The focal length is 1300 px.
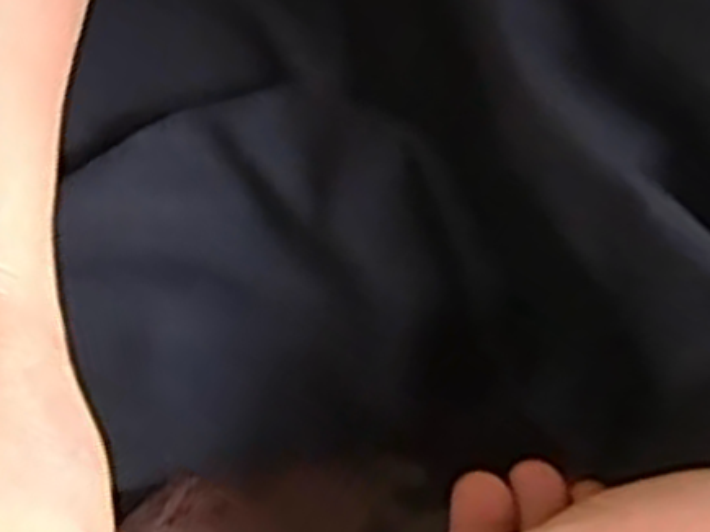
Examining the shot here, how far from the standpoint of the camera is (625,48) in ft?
0.983

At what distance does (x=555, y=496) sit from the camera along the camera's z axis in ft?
1.096

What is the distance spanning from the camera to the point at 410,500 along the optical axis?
1.291 ft

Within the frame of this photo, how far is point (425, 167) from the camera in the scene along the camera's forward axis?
354 millimetres

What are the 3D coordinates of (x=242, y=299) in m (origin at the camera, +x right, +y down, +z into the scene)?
(-0.034, 0.010, 0.388)

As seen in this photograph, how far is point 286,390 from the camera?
0.400 metres

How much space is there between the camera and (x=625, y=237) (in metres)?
0.306

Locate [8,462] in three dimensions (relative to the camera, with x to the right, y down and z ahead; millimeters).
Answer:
(-69, 39, 254)

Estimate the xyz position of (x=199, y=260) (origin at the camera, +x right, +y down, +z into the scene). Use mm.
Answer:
(-46, -2, 381)

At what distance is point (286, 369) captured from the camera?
15.64 inches

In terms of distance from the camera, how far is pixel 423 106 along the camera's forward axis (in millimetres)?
352

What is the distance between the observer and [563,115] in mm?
303
